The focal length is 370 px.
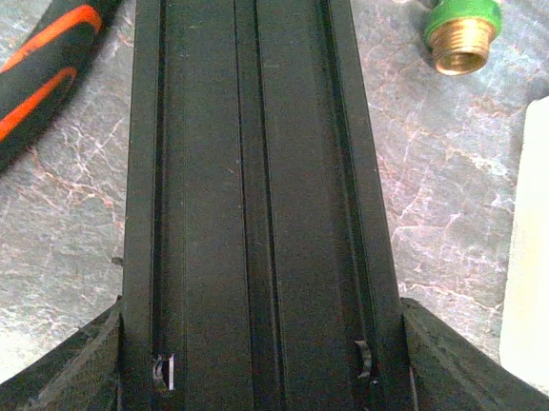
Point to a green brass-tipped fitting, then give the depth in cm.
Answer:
[460, 25], 14.2 cm

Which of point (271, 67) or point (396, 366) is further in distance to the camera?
point (271, 67)

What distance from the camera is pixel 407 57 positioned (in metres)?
0.158

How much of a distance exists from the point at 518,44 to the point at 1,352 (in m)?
0.239

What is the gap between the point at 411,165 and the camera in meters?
0.151

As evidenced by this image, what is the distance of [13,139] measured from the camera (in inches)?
4.42

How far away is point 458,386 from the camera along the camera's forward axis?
0.060m

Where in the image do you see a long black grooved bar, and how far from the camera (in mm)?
(255, 163), 98 mm

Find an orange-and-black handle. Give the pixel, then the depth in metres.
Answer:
(27, 96), 0.111 metres

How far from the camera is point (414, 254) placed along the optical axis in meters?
0.145

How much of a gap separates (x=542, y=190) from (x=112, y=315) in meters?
0.162

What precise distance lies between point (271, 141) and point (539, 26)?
16.5cm

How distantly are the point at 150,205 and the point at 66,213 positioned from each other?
51 mm

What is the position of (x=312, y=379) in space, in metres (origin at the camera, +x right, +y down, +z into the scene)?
(0.008, 0.038, 0.081)

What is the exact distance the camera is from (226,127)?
9.7 centimetres

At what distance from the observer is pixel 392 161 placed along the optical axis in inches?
5.87

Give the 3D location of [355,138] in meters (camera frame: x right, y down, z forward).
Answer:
(0.022, -0.018, 0.099)

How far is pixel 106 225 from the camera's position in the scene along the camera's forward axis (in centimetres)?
12.3

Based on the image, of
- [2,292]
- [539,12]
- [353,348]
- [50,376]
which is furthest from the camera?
[539,12]

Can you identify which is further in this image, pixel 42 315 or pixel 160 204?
pixel 42 315
